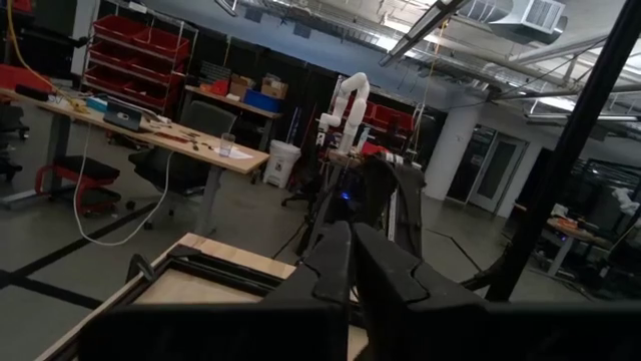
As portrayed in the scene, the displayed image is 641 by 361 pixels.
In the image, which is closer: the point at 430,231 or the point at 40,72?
the point at 40,72

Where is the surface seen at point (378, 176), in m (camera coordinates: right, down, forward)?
(0.094, -0.011, 0.553)

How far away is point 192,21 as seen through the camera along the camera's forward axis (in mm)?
5000

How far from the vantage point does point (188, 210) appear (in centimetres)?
321.7

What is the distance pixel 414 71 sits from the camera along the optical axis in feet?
17.619

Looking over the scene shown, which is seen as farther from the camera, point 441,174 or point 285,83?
point 441,174

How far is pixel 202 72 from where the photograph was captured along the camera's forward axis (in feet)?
16.476

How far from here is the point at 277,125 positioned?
515.1cm

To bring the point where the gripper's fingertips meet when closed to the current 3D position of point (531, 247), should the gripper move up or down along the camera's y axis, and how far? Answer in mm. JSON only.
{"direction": "down", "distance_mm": 116}

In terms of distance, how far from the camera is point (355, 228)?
0.340ft

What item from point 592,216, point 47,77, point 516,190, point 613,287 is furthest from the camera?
point 516,190

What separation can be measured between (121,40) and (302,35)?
2701 mm

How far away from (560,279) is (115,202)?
210.52 inches

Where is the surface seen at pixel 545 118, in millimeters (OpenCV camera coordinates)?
(3774, -1093, 5448)

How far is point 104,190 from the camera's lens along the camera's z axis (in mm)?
2806

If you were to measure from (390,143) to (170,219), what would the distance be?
8.979 ft

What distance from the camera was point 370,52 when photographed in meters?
5.241

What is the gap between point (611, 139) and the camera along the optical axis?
5.126m

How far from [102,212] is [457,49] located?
4.573 m

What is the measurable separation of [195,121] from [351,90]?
1.548 meters

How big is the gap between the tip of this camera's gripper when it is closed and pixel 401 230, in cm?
35.5

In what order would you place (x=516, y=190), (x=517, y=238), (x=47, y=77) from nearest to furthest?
(x=517, y=238) < (x=47, y=77) < (x=516, y=190)

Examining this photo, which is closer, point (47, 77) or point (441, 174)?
point (47, 77)

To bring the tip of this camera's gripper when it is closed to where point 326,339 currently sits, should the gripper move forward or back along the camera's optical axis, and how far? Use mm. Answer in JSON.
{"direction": "back", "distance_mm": 73}

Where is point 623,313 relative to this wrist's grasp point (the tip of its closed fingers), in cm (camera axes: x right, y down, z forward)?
(2.2, -0.5, -7.6)

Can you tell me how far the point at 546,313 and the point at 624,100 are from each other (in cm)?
624.0

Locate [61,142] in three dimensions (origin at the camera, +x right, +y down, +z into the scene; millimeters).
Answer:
(-2204, -341, 2707)
